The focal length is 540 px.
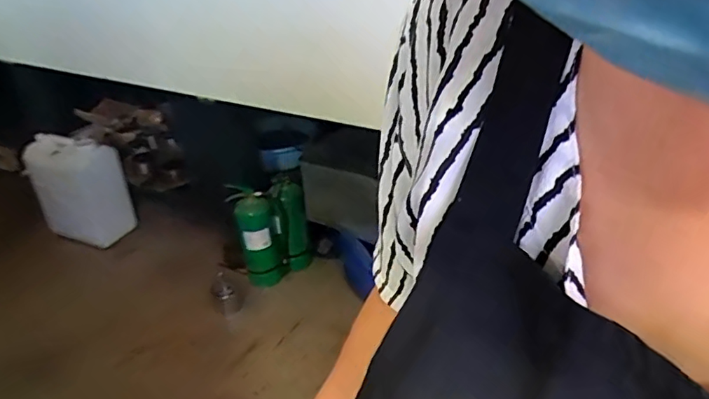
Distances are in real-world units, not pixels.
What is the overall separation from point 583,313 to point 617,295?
2.9 centimetres

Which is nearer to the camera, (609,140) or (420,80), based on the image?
(609,140)

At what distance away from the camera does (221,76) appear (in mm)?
940

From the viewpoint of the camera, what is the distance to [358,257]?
1.670 m

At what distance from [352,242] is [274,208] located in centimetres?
27.6

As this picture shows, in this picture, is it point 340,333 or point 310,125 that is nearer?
point 340,333

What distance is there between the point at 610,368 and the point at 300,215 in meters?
1.677

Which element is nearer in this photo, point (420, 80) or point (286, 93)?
point (420, 80)

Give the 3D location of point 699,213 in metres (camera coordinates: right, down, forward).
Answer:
(0.106, 0.004, 0.168)

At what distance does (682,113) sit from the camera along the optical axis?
168 mm

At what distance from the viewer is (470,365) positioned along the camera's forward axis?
0.739 feet

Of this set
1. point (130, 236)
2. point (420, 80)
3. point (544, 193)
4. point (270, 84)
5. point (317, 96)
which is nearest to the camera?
point (544, 193)

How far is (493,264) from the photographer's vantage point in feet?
0.724

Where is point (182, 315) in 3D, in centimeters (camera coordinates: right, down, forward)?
(-55.7, 37.6, 176.2)

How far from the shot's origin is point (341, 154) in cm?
157.5

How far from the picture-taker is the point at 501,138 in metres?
0.223

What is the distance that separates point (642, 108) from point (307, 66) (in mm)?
885

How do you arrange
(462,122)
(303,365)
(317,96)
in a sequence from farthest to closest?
1. (303,365)
2. (317,96)
3. (462,122)

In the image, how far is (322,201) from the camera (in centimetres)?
161.9

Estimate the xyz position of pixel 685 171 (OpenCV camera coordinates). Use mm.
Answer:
(103, -9, 170)

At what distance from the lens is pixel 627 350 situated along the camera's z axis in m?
0.166

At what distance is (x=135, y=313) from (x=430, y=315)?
6.017 ft

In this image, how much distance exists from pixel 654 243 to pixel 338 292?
155.1 centimetres
